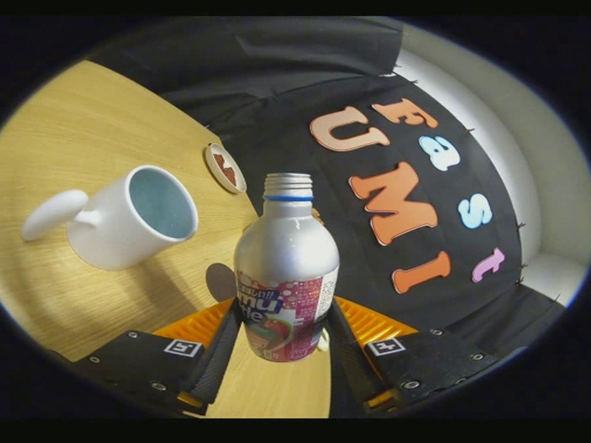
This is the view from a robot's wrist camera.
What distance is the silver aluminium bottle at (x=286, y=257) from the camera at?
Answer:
Roughly 4.2 inches
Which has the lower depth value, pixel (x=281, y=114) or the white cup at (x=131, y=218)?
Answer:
The white cup at (x=131, y=218)
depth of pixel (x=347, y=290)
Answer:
Roughly 30.4 inches
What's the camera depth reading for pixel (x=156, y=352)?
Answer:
Roughly 2.1 inches
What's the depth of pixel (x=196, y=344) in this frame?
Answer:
Roughly 2.8 inches
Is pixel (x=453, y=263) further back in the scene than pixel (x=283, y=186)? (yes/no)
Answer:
Yes
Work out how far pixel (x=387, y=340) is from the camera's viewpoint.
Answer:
Roughly 3.0 inches
